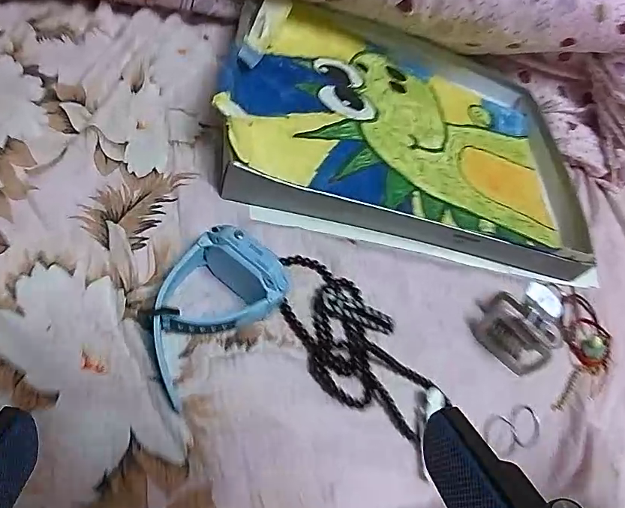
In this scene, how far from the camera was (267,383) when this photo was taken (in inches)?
9.32

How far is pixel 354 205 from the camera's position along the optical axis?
0.297 m

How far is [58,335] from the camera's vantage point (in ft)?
0.675

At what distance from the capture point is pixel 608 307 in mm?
400

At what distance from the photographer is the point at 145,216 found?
264 millimetres

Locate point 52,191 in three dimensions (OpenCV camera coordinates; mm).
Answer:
(-155, -40, 245)

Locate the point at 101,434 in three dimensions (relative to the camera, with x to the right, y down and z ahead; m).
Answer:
(-0.095, 0.083, 0.184)

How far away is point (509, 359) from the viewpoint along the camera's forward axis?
31.6 centimetres

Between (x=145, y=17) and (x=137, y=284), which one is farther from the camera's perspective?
(x=145, y=17)

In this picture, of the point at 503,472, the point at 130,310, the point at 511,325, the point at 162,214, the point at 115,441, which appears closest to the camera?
the point at 503,472

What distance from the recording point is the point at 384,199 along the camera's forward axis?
0.353m

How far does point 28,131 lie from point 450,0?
1.223 ft

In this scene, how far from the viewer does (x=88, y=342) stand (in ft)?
0.689

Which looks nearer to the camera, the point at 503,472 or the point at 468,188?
the point at 503,472

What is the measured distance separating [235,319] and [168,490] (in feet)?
0.309

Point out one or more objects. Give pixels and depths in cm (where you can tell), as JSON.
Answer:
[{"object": "light blue watch", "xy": [202, 300], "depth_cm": 24.8}, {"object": "black bead necklace", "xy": [348, 345]}, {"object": "red bracelet", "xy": [588, 334]}, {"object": "shallow tray", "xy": [397, 135], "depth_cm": 40.3}, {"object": "clear little box", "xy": [521, 330]}]

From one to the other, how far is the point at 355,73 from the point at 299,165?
15.4 cm

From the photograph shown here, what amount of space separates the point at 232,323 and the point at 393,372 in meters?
0.105
